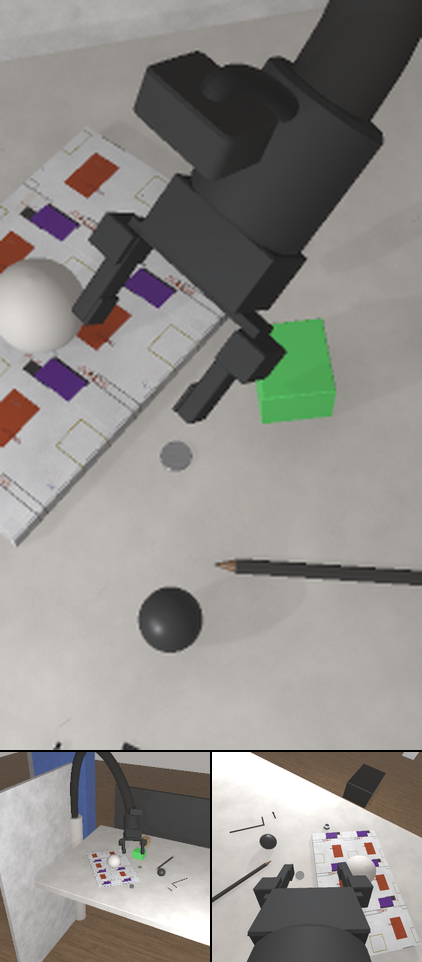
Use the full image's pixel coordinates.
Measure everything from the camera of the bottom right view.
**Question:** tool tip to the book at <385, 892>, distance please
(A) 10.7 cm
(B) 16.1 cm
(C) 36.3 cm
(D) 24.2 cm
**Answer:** (B) 16.1 cm

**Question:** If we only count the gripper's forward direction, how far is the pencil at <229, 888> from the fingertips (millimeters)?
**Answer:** 12 mm

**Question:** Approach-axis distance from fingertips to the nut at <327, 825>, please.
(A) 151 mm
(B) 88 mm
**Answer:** (A) 151 mm

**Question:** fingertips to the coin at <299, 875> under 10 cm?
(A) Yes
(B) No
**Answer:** (A) Yes

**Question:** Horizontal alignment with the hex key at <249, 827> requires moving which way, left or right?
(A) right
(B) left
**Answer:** (B) left

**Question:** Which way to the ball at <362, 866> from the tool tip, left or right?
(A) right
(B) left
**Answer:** (A) right

